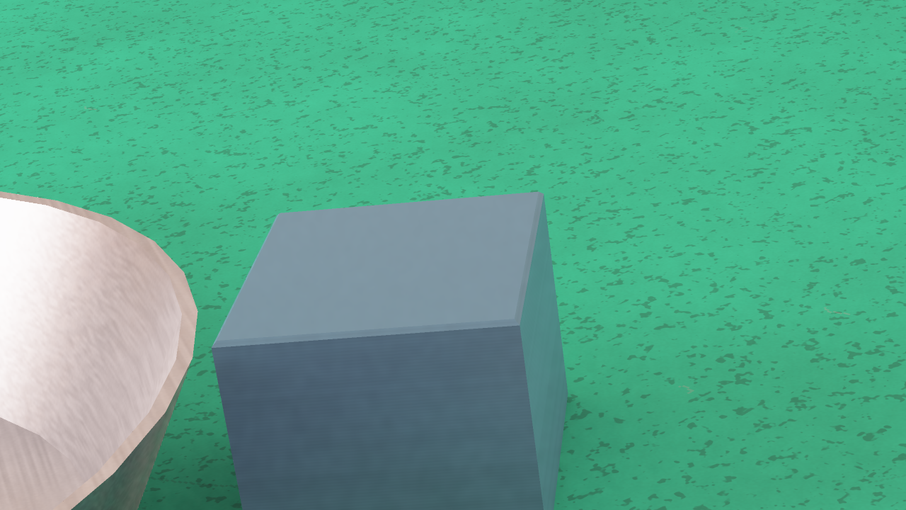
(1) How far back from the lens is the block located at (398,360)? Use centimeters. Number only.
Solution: 36.3
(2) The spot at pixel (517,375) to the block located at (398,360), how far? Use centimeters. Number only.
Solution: 2.1
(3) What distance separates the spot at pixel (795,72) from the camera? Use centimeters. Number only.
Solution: 61.1
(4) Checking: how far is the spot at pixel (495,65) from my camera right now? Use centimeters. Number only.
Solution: 65.7
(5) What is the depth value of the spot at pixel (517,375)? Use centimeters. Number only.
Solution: 36.2
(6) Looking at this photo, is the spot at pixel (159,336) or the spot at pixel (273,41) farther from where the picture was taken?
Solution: spot at pixel (273,41)
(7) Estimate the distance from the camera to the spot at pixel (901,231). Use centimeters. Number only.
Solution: 49.1
